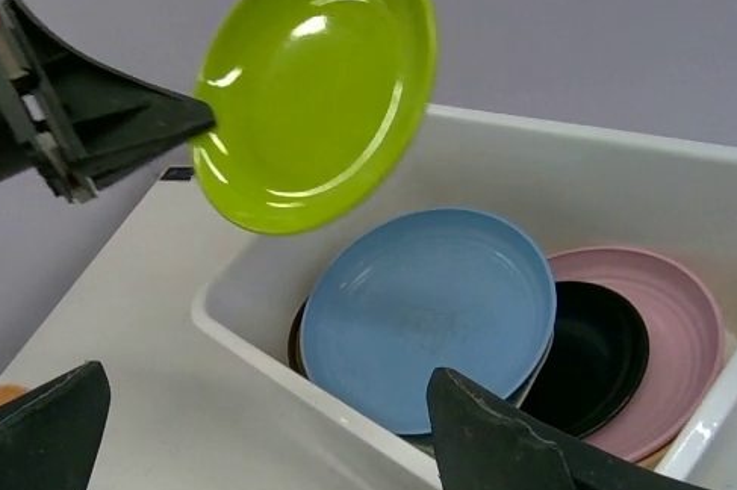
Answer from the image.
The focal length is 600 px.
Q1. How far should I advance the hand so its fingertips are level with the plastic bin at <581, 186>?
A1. Something like 27.2 centimeters.

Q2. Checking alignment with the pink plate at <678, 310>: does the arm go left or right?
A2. Should be right.

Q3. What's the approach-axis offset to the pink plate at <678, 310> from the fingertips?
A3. Still 17.3 centimeters.

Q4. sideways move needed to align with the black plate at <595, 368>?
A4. Just about 21.6 centimeters right.

